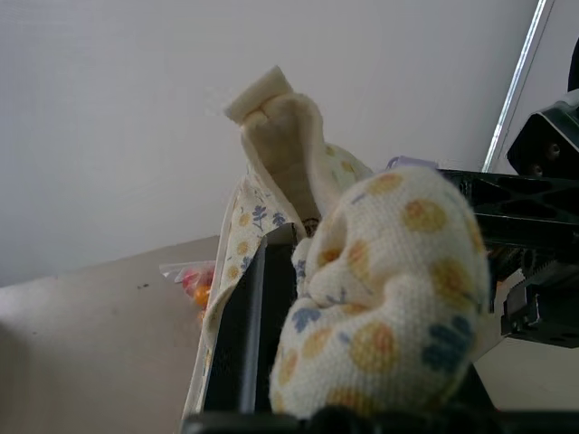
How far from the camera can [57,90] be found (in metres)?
0.459

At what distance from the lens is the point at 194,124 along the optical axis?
0.567m

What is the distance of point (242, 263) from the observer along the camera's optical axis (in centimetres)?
11.3

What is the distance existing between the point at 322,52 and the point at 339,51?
0.038 meters

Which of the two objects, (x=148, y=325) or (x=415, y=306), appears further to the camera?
(x=148, y=325)

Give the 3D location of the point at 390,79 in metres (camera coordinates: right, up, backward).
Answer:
(0.212, 0.288, -0.732)

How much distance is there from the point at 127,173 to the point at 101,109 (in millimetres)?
97

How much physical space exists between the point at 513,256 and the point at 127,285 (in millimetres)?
433

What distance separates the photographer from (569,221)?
109mm

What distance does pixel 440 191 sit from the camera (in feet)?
0.201

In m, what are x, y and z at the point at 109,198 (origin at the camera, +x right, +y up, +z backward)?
(-0.273, 0.030, -0.541)

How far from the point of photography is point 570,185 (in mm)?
117

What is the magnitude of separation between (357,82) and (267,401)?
0.713 metres

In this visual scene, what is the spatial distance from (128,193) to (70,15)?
24.4 cm

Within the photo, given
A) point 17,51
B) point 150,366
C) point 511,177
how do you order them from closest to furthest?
1. point 511,177
2. point 150,366
3. point 17,51

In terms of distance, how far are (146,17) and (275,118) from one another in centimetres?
50.3

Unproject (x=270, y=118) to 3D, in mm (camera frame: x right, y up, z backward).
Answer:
(-4, 23, -84)

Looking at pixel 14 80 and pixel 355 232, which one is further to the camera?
pixel 14 80

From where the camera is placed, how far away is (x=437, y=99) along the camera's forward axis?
2.707 ft

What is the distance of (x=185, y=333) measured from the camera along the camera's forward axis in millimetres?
389

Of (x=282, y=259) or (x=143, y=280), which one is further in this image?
(x=143, y=280)

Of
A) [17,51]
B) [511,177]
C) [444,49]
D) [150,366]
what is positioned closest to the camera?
[511,177]

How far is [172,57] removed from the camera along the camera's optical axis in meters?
0.513
